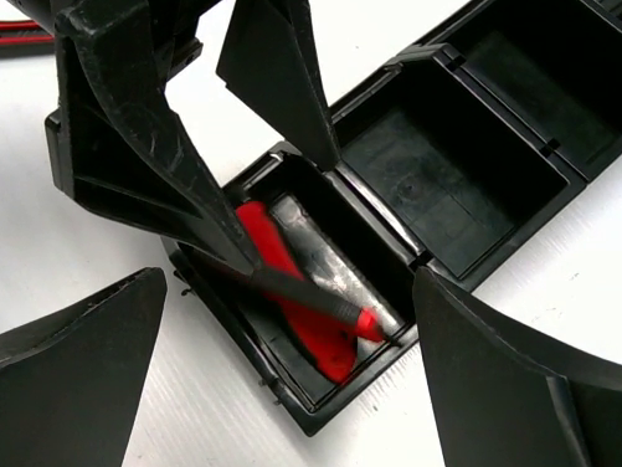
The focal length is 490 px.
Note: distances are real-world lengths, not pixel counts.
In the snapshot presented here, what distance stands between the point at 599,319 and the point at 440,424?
0.309 meters

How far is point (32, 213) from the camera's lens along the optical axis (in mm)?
404

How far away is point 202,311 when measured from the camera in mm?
377

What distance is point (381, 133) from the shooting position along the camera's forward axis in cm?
41.7

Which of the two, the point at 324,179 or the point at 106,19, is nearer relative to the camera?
the point at 106,19

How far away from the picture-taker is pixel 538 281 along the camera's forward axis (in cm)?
38.0

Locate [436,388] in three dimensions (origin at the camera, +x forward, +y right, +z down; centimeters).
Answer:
(12.7, 3.3, 4.0)

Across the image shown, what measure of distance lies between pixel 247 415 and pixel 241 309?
0.092 metres

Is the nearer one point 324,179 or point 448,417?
point 448,417

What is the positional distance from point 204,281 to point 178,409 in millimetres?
116

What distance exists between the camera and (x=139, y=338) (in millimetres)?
131

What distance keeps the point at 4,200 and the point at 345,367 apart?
0.320 meters

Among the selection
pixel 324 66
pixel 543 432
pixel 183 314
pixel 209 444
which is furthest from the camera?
pixel 324 66

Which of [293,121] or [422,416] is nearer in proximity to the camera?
[293,121]

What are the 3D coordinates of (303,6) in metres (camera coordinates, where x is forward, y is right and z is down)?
(0.200, -0.003, -0.094)

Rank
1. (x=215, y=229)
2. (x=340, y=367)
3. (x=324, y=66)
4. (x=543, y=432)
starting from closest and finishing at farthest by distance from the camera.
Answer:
(x=543, y=432), (x=215, y=229), (x=340, y=367), (x=324, y=66)

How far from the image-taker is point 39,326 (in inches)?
3.82

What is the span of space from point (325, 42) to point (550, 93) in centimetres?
20.6

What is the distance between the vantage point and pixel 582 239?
38.9 centimetres

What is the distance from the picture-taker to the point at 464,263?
38.2cm

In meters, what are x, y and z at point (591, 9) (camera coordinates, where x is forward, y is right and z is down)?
(0.360, 0.210, -0.168)

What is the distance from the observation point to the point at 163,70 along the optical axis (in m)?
0.189

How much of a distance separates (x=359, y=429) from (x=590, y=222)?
9.73 inches
